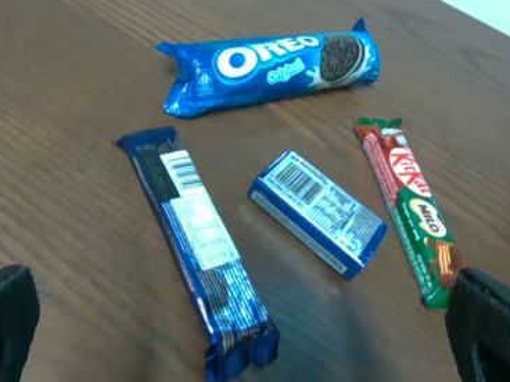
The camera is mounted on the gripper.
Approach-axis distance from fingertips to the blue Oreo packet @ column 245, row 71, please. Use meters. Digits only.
0.22
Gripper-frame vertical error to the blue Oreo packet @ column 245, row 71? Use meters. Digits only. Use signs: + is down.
0.02
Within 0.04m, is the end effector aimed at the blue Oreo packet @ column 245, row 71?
yes
